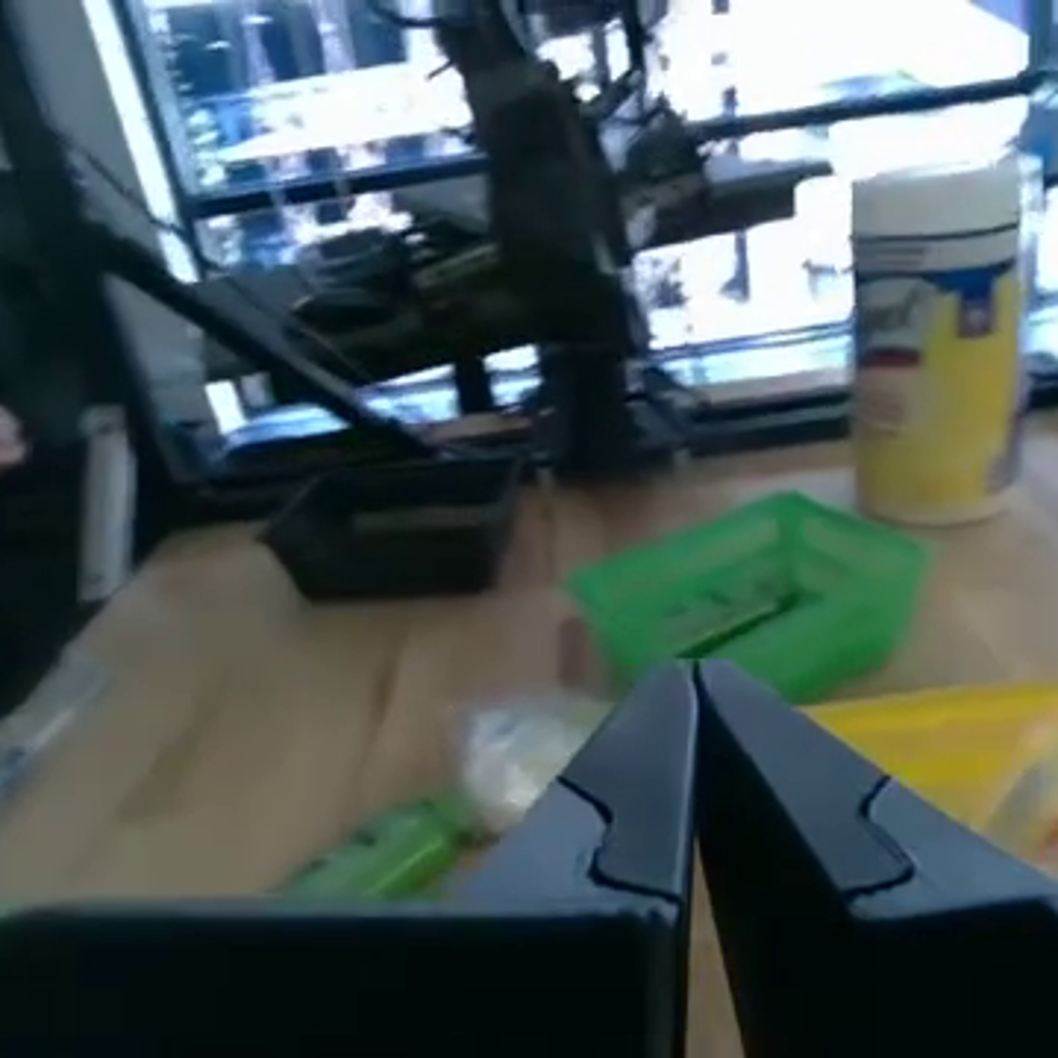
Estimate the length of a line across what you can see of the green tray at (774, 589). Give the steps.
Actual size ≈ 16.4 cm
Edge pixels: (610, 667), (924, 548)
Size in the image = √((924 − 610)² + (667 − 548)²) = 336 px
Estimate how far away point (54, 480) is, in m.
1.46
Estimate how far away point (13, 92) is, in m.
0.61
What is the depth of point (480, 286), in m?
0.54
